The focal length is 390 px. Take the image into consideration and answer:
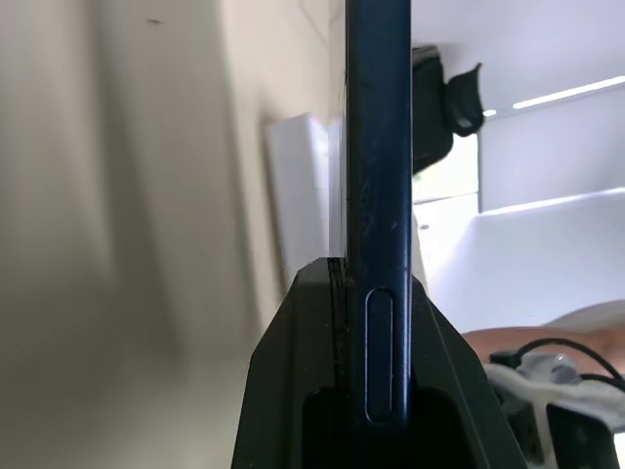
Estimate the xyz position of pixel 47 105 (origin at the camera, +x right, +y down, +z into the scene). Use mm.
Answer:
(-61, -30, 86)

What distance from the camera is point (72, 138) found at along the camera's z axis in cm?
9.1

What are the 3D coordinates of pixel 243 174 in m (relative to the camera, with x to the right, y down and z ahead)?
(-0.030, -0.026, 0.165)

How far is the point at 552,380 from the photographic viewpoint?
0.25m

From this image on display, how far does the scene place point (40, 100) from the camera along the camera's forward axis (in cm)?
8.5

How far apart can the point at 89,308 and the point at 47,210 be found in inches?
0.92

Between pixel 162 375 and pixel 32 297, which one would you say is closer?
pixel 32 297

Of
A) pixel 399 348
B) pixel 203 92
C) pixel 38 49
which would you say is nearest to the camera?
pixel 399 348

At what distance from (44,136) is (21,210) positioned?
18 mm

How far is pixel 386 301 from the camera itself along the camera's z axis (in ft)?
0.19

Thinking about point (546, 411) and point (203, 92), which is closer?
point (203, 92)

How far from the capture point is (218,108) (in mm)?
156

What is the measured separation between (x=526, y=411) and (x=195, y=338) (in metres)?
0.19

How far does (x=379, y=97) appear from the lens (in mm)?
58

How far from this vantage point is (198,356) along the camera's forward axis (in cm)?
11.7

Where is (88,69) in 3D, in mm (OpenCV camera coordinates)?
(-59, -43, 99)

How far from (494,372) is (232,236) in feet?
0.64

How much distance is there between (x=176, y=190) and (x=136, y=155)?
1.7 centimetres

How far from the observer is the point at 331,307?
0.07 metres

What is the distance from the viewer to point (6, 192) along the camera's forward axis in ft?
0.25

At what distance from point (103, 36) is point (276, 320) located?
3.71 inches

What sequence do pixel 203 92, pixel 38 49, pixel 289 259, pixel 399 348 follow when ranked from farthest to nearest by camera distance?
1. pixel 289 259
2. pixel 203 92
3. pixel 38 49
4. pixel 399 348

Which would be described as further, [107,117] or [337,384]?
[107,117]
